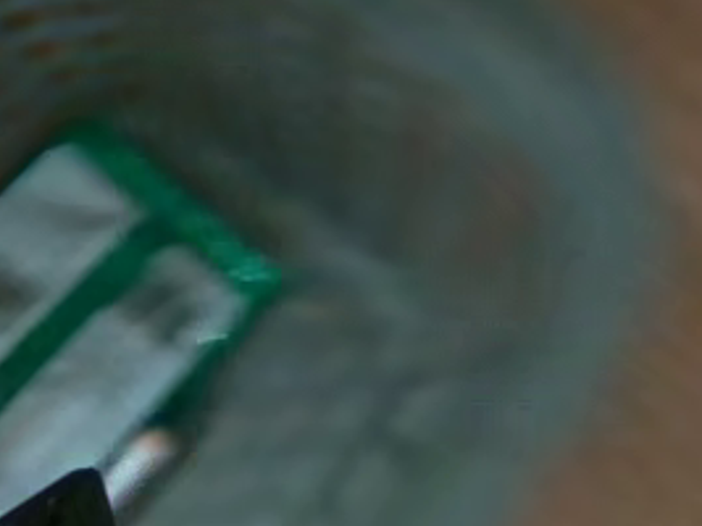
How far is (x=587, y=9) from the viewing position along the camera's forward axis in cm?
50.6

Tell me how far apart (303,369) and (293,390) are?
11 mm

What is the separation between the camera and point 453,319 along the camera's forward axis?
1.416 ft

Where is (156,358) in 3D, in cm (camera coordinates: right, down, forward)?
(-9.3, 4.6, 43.5)

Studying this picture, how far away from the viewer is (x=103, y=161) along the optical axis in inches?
17.75

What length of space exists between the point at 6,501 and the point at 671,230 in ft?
1.20

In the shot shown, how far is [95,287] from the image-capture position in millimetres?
440

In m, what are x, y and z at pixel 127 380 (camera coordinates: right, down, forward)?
(-0.106, 0.056, 0.432)

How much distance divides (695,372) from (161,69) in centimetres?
32.1

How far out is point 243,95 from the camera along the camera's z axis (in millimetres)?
403

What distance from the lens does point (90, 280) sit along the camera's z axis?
0.44 meters

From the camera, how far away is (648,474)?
0.44m

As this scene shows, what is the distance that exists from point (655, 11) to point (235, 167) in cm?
27.4

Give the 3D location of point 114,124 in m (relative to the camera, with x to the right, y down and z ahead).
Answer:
(-0.122, -0.073, 0.459)

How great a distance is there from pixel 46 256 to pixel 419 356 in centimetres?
19.1

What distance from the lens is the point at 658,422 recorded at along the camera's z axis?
1.475 feet

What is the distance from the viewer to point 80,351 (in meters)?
0.43

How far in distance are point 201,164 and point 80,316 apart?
0.10 metres

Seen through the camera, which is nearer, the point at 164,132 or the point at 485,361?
the point at 485,361

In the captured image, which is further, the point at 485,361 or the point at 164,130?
the point at 164,130
